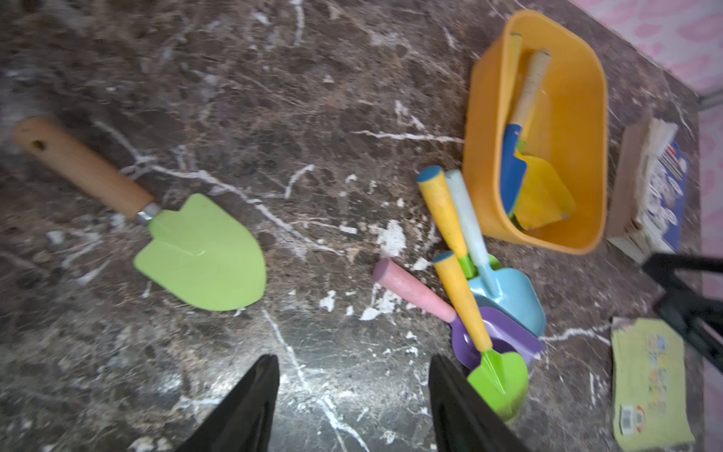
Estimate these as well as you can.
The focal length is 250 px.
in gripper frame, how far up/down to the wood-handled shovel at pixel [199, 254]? 29 mm down
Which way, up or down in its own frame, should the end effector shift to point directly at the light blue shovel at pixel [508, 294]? down
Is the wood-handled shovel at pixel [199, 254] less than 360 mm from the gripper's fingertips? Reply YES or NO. YES
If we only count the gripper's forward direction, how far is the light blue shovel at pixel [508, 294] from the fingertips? roughly 157 mm
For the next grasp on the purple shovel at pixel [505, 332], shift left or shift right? right
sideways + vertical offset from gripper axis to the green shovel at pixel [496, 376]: 151 mm right, 167 mm down
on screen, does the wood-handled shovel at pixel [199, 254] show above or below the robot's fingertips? above
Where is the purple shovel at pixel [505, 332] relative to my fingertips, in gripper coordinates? 170 mm right, 140 mm down, 139 mm forward
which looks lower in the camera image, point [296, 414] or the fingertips point [296, 414]
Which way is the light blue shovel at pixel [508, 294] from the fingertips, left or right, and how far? 174 mm right
